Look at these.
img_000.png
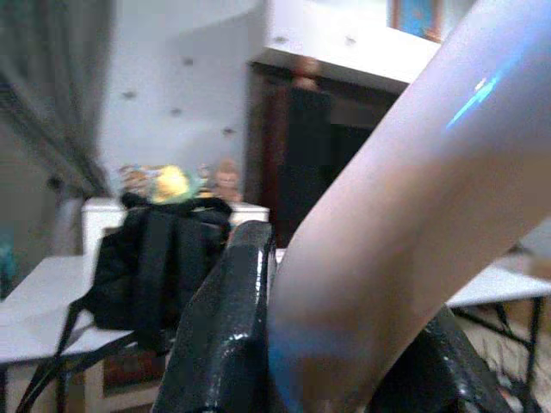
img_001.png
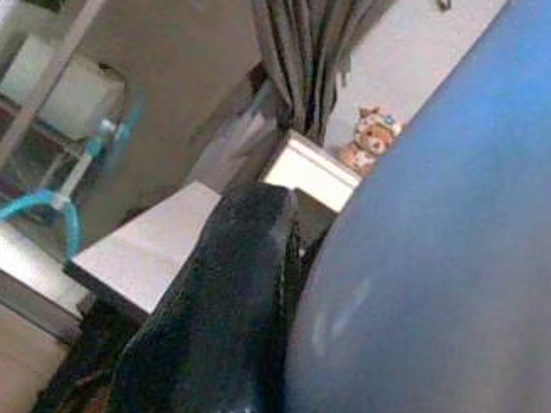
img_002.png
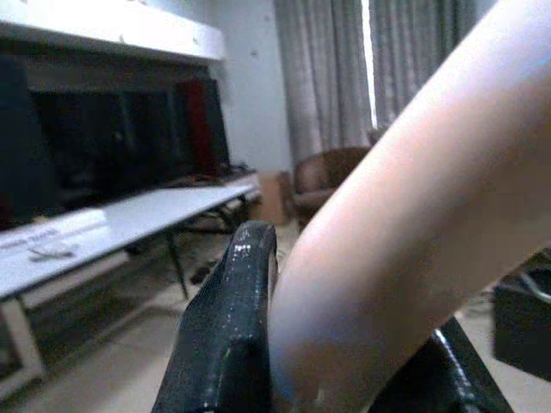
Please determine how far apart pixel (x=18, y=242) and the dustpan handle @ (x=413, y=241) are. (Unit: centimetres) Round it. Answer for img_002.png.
123 centimetres
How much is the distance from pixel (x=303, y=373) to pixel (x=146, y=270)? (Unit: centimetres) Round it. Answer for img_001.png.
77 centimetres
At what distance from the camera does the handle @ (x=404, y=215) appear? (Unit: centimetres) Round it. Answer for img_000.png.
7 centimetres
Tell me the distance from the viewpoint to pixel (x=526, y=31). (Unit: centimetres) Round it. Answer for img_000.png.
6 centimetres
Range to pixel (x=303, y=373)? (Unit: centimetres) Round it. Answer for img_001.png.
6 centimetres
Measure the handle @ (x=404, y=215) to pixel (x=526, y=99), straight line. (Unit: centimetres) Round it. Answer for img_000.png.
3 centimetres
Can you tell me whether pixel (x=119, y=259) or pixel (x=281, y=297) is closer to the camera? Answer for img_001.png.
pixel (x=281, y=297)
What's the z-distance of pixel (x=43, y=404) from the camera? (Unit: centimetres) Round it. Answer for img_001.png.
79 centimetres
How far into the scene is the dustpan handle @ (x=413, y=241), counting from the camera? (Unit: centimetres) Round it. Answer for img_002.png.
6 centimetres
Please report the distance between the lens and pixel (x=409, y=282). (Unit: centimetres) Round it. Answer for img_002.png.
6 centimetres
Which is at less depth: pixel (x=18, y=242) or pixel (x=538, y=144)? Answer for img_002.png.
pixel (x=538, y=144)
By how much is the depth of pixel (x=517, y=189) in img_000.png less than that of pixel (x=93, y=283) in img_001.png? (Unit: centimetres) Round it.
67 centimetres
